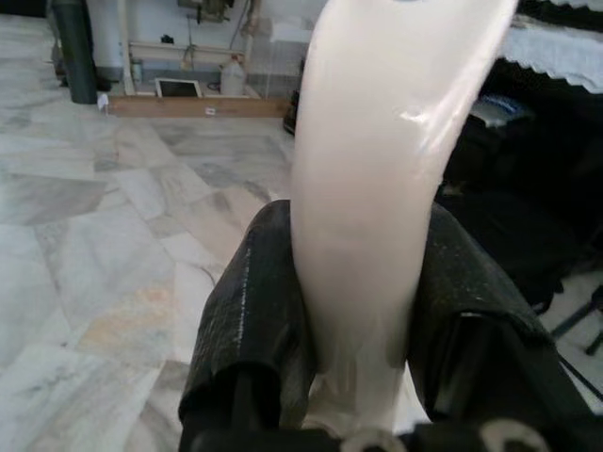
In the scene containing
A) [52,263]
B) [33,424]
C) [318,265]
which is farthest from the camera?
[52,263]

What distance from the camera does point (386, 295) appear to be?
61 millimetres

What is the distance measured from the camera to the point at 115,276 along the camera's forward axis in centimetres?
108.2

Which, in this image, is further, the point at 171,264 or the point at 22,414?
the point at 171,264

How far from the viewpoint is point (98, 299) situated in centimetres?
100.5

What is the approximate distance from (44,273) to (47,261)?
0.166ft

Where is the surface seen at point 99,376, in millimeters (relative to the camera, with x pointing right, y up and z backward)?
(-453, -349, -849)

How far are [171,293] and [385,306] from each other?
1.09 m

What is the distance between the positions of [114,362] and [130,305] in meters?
0.17

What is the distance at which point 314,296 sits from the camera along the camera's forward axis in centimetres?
6.4

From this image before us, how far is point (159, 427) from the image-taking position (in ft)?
2.59

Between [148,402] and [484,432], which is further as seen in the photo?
[148,402]

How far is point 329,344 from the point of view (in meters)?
0.07

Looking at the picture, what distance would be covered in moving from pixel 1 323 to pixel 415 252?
45.24 inches

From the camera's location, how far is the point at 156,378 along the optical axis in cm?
86.6

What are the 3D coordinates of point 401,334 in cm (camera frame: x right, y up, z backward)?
(1.7, -2.0, -6.6)

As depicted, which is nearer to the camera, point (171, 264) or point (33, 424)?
point (33, 424)

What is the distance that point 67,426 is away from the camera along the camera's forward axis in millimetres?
769

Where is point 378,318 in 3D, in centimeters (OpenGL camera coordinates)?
(1.3, -1.6, -6.3)

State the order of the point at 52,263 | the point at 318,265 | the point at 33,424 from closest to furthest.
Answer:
the point at 318,265 < the point at 33,424 < the point at 52,263

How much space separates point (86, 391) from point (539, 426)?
966 millimetres

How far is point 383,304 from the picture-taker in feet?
0.20
